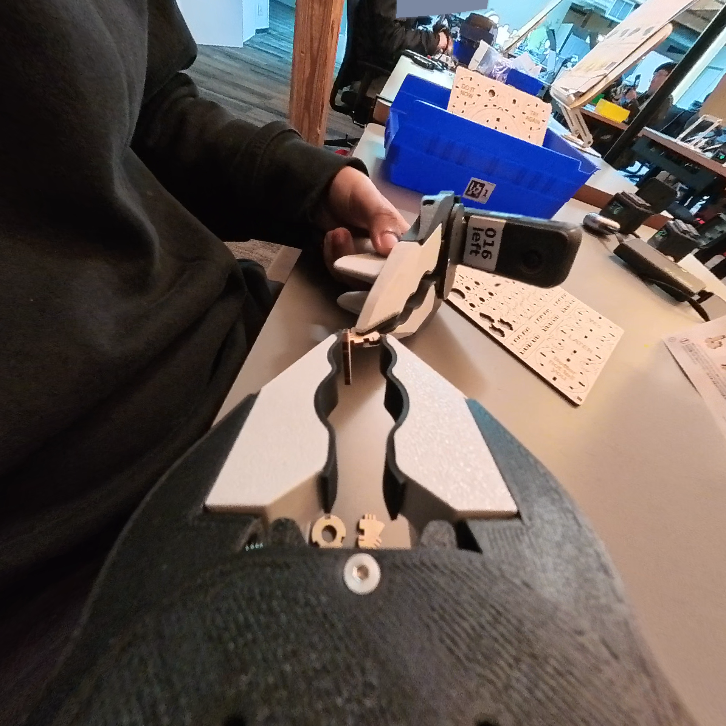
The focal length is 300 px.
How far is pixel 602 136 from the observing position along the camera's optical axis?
3.326 meters

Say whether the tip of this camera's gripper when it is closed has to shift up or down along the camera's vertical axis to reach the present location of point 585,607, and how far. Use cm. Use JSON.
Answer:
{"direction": "down", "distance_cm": 5.4}

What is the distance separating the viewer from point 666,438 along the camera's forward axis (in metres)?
0.268

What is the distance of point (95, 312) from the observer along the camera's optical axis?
0.472ft

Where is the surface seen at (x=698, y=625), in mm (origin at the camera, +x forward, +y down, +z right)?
(174, 150, 192)

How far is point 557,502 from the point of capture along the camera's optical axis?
0.065 metres

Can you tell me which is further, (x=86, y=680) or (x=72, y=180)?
(x=72, y=180)

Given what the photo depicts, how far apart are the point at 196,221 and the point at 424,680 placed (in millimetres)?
258

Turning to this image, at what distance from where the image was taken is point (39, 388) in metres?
0.121

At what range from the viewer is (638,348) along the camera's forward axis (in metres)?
0.355

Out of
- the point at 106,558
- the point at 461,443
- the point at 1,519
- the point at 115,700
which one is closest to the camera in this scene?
the point at 115,700

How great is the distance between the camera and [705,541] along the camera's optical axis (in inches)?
8.33

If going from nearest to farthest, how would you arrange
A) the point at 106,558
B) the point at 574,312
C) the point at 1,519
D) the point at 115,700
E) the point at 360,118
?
the point at 115,700
the point at 1,519
the point at 106,558
the point at 574,312
the point at 360,118

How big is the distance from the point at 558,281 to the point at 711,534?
8.26 inches

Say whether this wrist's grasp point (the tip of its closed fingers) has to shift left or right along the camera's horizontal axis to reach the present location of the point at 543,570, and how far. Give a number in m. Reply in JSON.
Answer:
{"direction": "right", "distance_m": 0.032}

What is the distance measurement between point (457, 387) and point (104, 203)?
9.46 inches

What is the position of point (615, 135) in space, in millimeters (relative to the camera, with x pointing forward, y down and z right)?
(3283, -2448, 2725)

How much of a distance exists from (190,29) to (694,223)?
16.087 feet

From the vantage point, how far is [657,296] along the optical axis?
469mm

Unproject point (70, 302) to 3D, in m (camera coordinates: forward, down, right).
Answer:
(0.135, -0.027, -0.130)

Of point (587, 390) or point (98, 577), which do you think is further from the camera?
point (587, 390)

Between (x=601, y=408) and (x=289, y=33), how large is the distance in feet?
22.700

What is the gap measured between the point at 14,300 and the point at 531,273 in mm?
289

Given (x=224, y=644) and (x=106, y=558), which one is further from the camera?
(x=106, y=558)

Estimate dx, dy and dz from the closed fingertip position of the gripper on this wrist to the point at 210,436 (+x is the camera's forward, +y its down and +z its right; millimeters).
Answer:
(-73, 33, -40)

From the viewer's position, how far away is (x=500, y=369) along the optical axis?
267mm

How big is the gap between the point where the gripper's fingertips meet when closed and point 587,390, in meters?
0.243
